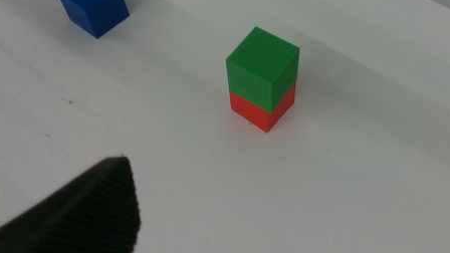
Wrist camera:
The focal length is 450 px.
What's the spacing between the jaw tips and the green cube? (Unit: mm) From the end effector fingertips to the green cube it is 308 mm.
